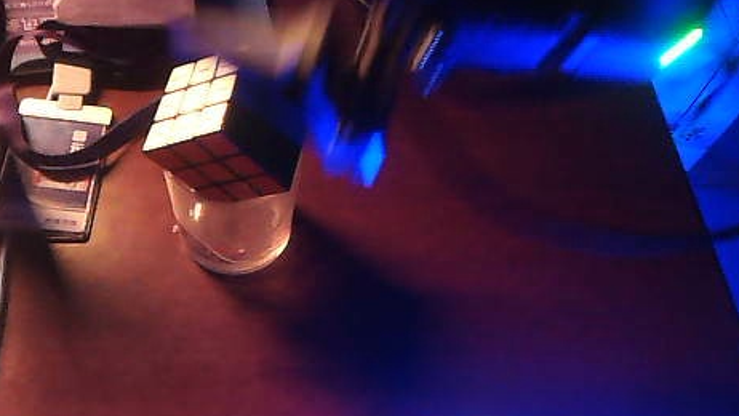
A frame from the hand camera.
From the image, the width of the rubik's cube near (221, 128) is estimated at 8.1 cm.
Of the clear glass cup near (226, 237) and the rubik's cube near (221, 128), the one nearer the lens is the rubik's cube.
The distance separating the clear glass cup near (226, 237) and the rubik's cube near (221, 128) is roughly 9.6 cm.
